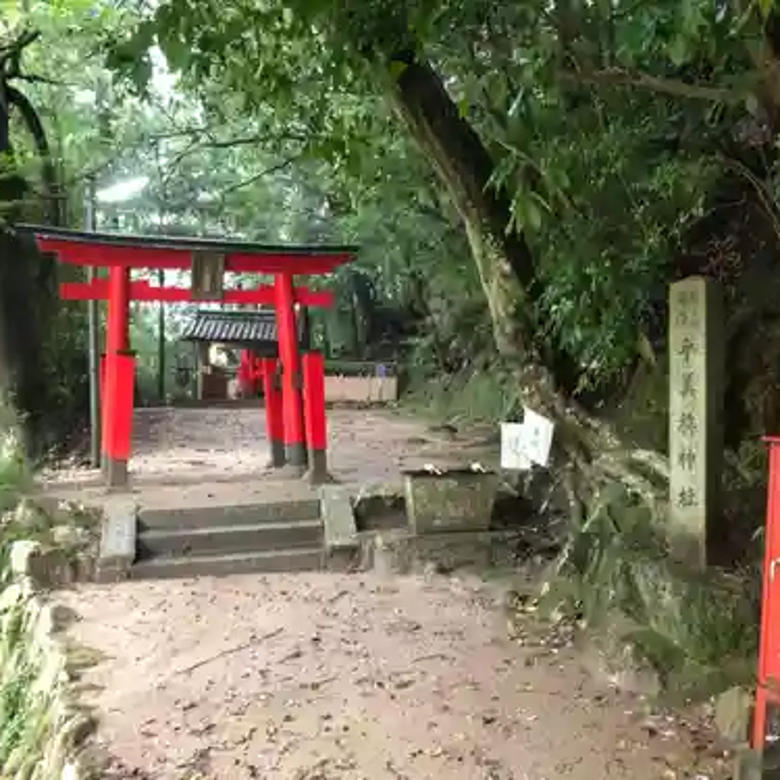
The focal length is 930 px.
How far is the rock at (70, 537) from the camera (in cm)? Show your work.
Edges: (50, 531), (89, 534)
Physical size ≈ 36.2 cm
Size in the image = √((89 - 50)² + (534 - 531)²) = 39 px
Distance = focal length · physical size / size in the image = 930 · 36.2 / 39 = 863.2 cm
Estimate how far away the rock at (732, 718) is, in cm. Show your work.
Edges: (735, 685), (735, 743)
Physical size ≈ 28.5 cm
Size in the image = 743 - 685 = 58 px
Distance = focal length · physical size / size in the image = 930 · 28.5 / 58 = 457.0 cm
